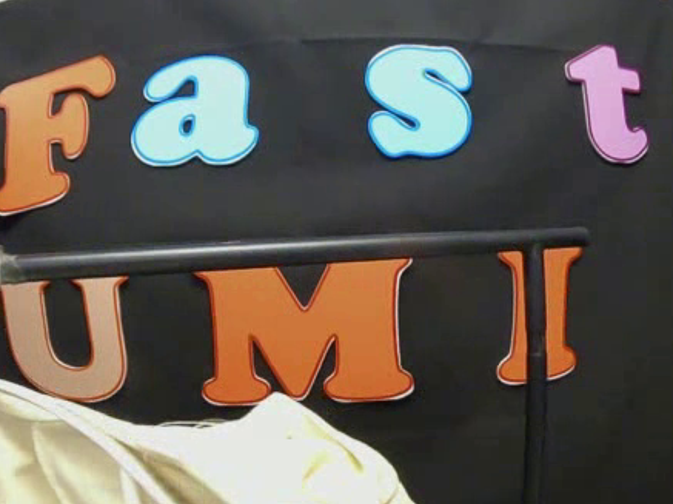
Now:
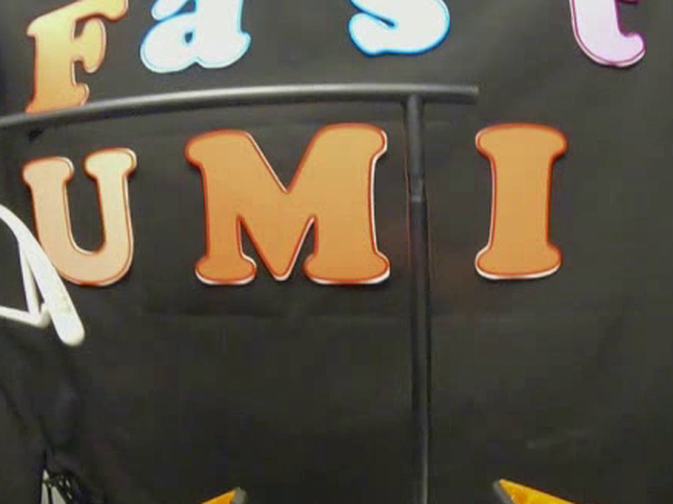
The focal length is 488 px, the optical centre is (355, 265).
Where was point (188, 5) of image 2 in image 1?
[187, 87]
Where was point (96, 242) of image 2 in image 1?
[82, 356]
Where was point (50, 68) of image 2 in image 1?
[23, 149]
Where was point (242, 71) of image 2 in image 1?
[249, 170]
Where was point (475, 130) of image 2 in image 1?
hidden
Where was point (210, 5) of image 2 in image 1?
[212, 89]
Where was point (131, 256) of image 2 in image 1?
[124, 372]
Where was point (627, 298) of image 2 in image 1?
[636, 389]
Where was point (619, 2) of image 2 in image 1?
[626, 94]
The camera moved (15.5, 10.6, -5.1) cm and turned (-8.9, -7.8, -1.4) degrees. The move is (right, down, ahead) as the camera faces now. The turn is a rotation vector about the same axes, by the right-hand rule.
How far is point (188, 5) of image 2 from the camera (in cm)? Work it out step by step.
Same point in image 1: (187, 87)
Lens distortion: too large to triangulate
Depth ~ 86.6 cm
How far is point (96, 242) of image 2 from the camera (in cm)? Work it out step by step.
Same point in image 1: (82, 356)
Lens distortion: too large to triangulate
Depth ~ 97.0 cm
